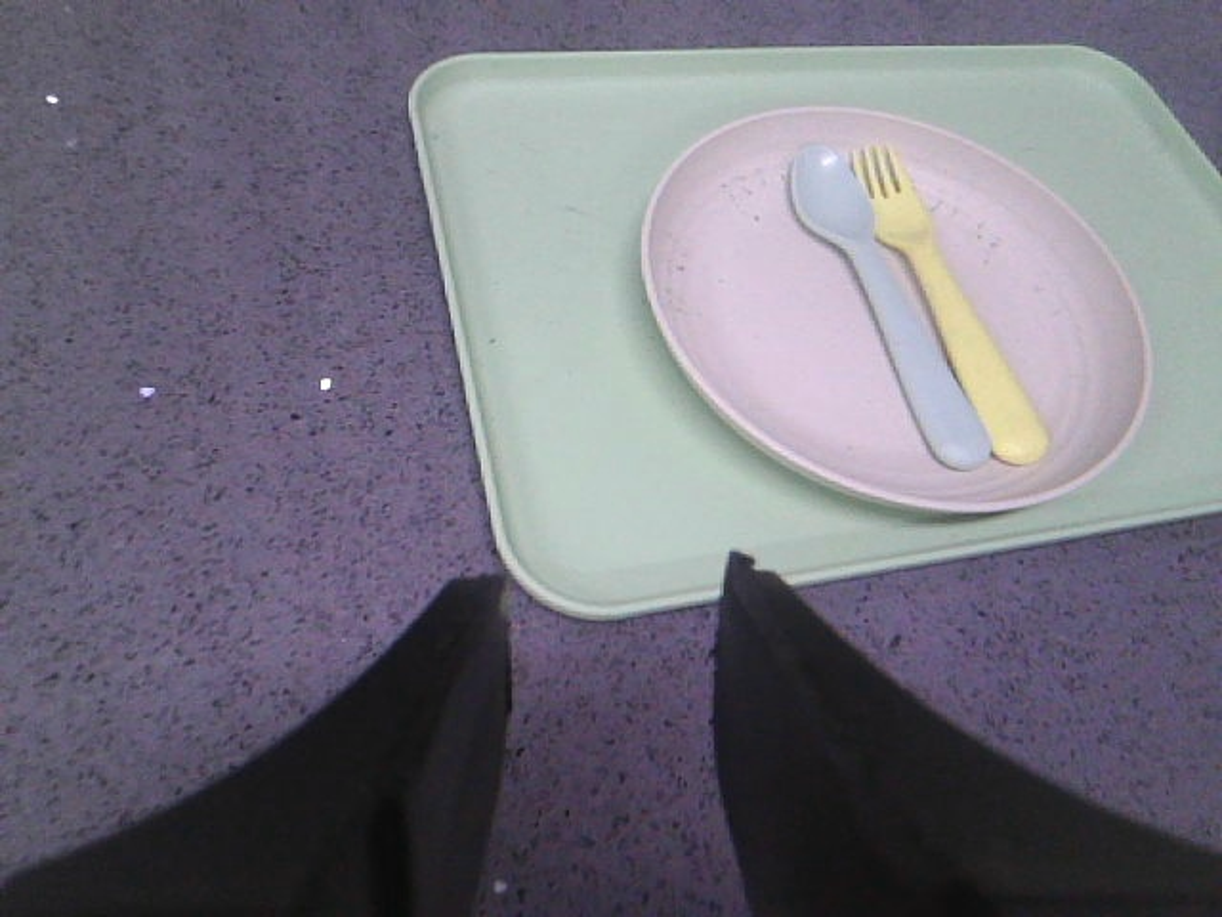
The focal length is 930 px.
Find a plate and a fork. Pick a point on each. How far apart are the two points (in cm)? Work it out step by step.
Plate: pixel (760, 314), depth ≈ 36.9 cm
Fork: pixel (990, 383), depth ≈ 35.2 cm
Offset in the image plane ≈ 8.7 cm
Depth offset = 36.9 - 35.2 = 1.7 cm
Distance = √(offset in the image plane² + depth offset²) = √(8.7² + 1.7²) = 8.9 cm
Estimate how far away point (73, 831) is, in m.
0.242
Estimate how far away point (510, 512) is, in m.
0.306
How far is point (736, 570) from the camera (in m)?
0.117
